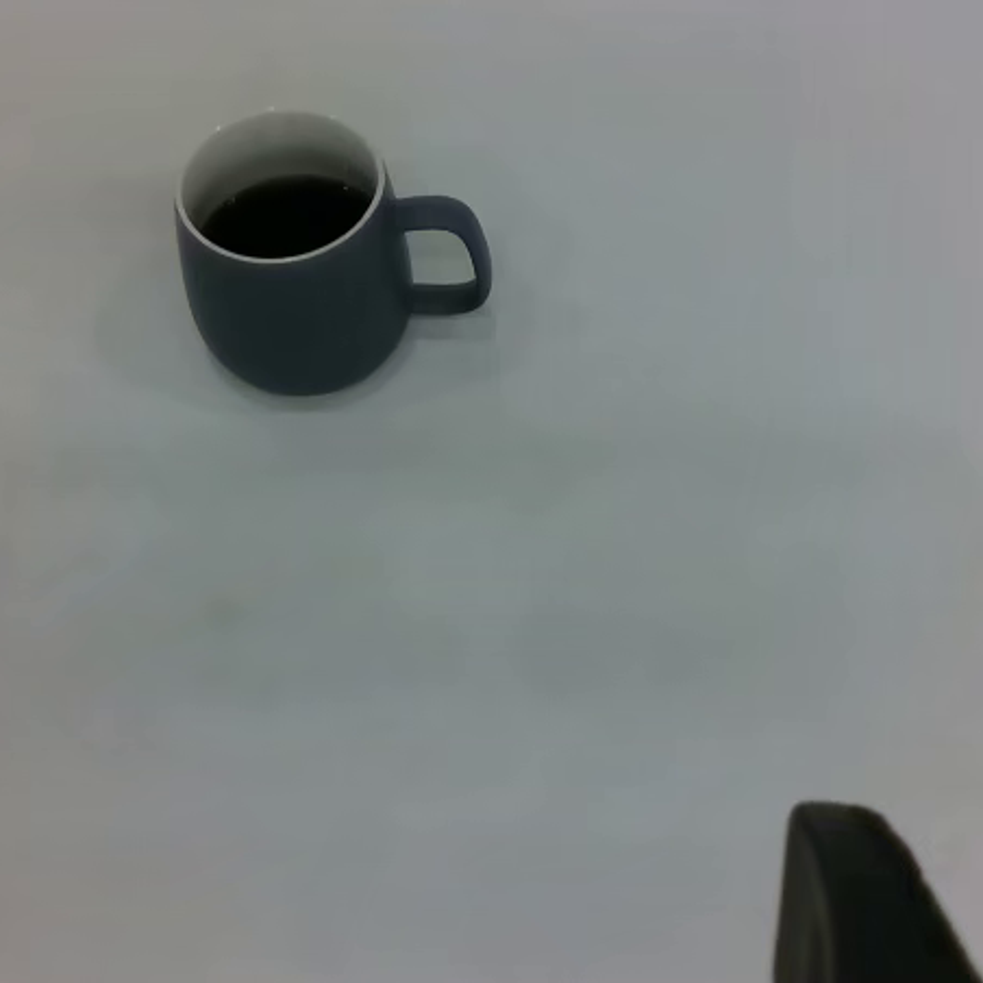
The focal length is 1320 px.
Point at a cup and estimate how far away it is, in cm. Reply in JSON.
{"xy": [296, 305], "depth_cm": 51.6}
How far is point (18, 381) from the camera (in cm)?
58.5
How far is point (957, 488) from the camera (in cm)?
54.7
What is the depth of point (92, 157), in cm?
65.2
